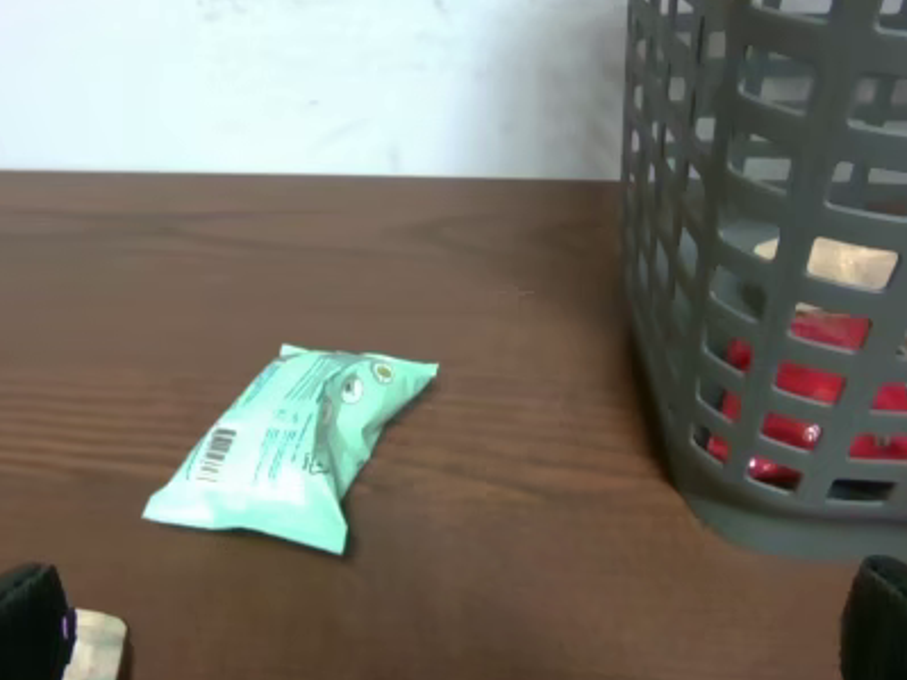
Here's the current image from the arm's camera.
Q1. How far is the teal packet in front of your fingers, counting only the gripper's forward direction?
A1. 6.6 inches

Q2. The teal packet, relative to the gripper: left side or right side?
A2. Left

